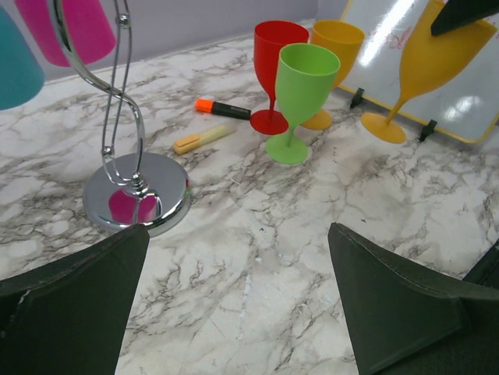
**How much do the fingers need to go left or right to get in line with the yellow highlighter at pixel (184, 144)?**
Left: 10 cm

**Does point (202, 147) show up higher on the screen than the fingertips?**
Yes

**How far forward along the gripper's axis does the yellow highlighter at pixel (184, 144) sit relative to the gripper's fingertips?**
Roughly 29 cm

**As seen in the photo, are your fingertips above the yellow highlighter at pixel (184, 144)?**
No

